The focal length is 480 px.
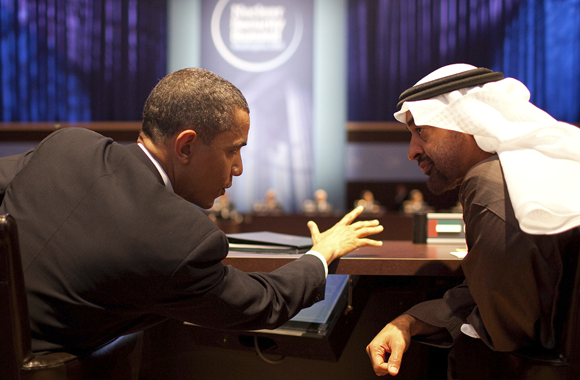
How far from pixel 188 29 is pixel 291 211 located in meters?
3.84

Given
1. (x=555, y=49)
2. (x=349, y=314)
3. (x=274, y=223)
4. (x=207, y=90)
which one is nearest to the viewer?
(x=207, y=90)

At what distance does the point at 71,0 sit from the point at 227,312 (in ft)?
33.3

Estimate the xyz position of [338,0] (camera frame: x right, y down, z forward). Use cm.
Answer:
(87, -343, 877)

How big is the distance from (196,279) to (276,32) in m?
8.35

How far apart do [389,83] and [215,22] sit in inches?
132

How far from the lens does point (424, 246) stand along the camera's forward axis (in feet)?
5.14

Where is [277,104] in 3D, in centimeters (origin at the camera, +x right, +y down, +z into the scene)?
(-23, -153, 868)

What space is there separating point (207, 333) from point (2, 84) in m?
9.68

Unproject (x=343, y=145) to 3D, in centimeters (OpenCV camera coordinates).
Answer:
(96, -80, 866)

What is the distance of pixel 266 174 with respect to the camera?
343 inches

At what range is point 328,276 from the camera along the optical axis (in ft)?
6.03

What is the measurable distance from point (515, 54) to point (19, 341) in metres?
9.42

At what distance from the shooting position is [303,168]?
344 inches

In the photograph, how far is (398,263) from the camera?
120cm

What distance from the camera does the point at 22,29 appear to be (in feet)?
30.7

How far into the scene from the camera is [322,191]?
8.25 metres

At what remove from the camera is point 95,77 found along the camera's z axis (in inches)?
365

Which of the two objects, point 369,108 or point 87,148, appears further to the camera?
point 369,108

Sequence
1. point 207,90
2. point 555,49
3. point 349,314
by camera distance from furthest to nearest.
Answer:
point 555,49 > point 349,314 > point 207,90

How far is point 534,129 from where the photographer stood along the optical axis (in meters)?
1.00

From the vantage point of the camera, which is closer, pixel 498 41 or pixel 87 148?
pixel 87 148
